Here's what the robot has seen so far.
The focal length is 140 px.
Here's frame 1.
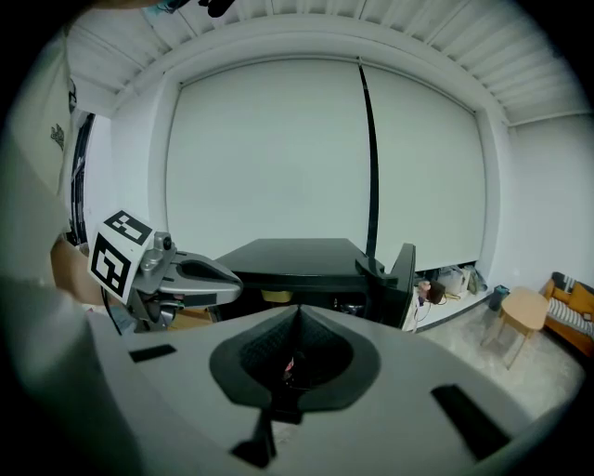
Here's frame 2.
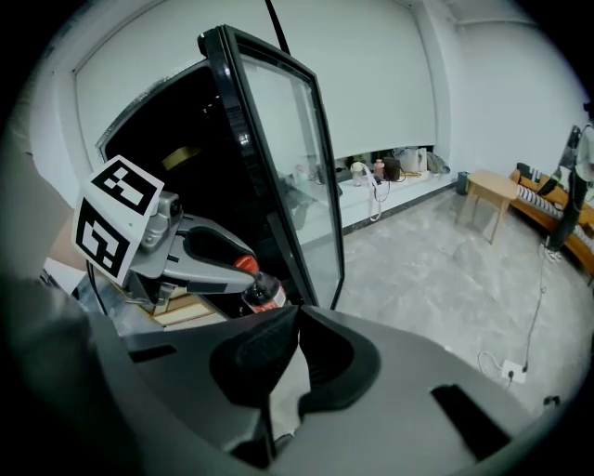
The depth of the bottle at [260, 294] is 17.4 centimetres.
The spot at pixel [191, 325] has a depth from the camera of 90.2 centimetres.
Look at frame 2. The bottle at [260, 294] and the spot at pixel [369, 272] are 94.6 centimetres apart.
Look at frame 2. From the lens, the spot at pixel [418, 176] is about 108.7 centimetres away.
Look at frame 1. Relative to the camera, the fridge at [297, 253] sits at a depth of 38.5 centimetres.
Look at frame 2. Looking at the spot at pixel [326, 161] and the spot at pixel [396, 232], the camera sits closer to the spot at pixel [326, 161].
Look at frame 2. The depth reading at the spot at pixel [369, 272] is 92.2 centimetres.
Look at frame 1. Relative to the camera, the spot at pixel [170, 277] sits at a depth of 12.9 centimetres.
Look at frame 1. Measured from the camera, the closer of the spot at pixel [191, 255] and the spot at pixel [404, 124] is the spot at pixel [191, 255].
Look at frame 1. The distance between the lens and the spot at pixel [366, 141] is 91.8 centimetres.
